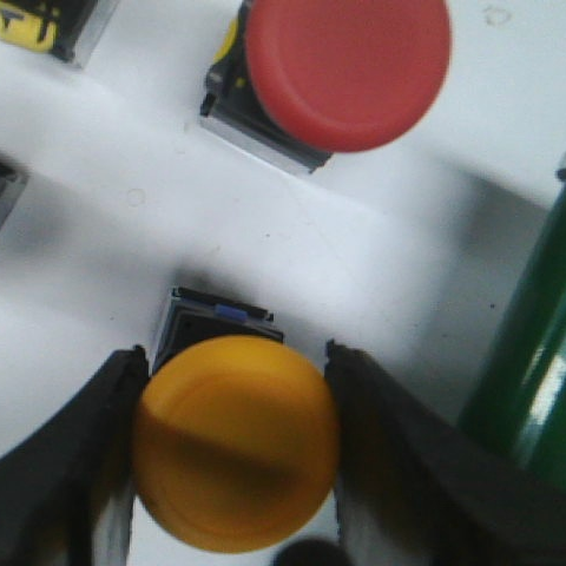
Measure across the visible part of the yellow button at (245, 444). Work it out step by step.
True size: about 3.5 cm
Endpoints: (133, 444), (337, 444)
Size in the image = 337 - 133 = 204 px
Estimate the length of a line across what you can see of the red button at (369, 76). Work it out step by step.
True size: about 3.7 cm
Endpoints: (250, 76), (443, 76)
Size in the image = 443 - 250 = 193 px
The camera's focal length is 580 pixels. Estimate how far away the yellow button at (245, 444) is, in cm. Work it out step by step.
Depth = focal length * true size / size in the image = 580 * 3.5 / 204 = 10.0 cm
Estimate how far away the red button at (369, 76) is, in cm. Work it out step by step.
Depth = focal length * true size / size in the image = 580 * 3.7 / 193 = 11.1 cm
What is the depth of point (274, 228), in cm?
18.6
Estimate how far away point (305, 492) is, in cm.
10.0
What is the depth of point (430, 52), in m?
0.11
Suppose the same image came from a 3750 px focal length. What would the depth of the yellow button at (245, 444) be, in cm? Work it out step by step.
Depth = focal length * true size / size in the image = 3750 * 3.5 / 204 = 64.3 cm
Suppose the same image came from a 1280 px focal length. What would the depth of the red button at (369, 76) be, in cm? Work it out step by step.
Depth = focal length * true size / size in the image = 1280 * 3.7 / 193 = 24.5 cm
